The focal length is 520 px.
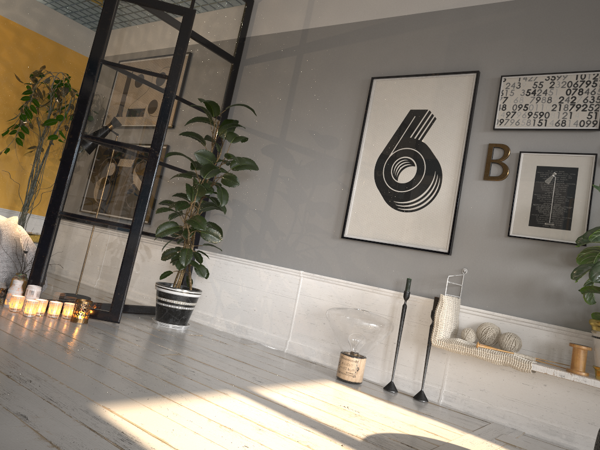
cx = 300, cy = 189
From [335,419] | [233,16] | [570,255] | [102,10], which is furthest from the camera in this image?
[233,16]

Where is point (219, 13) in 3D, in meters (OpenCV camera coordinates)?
(-0.72, -1.57, 4.62)

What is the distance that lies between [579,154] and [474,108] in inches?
28.3

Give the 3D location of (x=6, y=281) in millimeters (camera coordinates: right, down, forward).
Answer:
(-2058, 646, 3639)

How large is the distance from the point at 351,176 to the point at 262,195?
85 centimetres

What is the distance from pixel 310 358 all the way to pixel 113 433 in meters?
2.15

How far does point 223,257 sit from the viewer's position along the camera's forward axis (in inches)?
172

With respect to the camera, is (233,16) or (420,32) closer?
(420,32)

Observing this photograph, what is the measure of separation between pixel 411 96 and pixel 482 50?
0.55 meters

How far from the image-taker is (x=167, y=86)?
12.3 feet

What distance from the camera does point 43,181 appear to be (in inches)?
242

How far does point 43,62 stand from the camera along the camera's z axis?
19.8 feet

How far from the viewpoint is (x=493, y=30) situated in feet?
11.4

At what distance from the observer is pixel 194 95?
14.6 feet

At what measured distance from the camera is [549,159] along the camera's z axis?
3.06 metres

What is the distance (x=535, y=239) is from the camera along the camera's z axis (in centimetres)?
299

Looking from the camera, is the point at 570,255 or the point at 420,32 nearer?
the point at 570,255

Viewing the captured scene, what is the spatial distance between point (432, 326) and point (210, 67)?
2.88m

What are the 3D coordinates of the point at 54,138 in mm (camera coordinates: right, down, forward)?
(-2492, -518, 5269)

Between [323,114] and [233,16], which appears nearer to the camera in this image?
[323,114]

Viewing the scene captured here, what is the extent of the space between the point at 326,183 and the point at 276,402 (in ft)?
6.24

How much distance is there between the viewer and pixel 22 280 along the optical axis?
357 cm

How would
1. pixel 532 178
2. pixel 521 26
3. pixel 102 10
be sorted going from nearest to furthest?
pixel 532 178
pixel 521 26
pixel 102 10
